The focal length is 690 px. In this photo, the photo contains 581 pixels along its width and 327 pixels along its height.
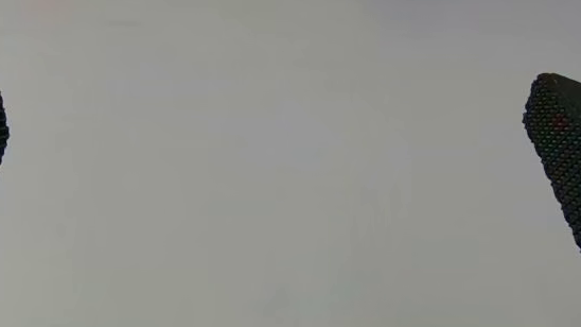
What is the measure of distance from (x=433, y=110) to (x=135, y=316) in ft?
0.650

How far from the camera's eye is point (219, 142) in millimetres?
354

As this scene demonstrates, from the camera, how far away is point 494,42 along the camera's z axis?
43.7cm

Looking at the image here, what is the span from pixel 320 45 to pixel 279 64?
0.033 meters

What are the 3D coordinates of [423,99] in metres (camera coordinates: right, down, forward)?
(0.072, -0.036, 0.388)

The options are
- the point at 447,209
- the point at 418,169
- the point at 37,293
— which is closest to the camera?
the point at 37,293

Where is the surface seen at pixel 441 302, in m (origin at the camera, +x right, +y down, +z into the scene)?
(0.058, 0.054, 0.280)

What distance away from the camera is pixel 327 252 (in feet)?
0.976

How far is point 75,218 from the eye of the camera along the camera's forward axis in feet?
1.009

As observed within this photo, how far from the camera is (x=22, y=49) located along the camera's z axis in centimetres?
42.2

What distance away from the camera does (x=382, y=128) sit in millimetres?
366

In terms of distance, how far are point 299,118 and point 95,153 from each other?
0.109 metres

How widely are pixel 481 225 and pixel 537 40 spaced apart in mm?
176

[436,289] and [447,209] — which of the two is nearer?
[436,289]

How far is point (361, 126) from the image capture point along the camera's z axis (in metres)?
0.367

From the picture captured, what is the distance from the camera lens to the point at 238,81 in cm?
39.9

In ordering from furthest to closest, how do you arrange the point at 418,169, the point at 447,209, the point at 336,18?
1. the point at 336,18
2. the point at 418,169
3. the point at 447,209

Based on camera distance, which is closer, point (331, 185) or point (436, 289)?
point (436, 289)

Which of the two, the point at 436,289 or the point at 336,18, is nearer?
the point at 436,289

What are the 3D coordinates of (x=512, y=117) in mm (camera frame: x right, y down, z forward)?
(115, -25, 377)

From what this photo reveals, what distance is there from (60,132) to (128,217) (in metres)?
0.078

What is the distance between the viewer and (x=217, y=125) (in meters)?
0.365
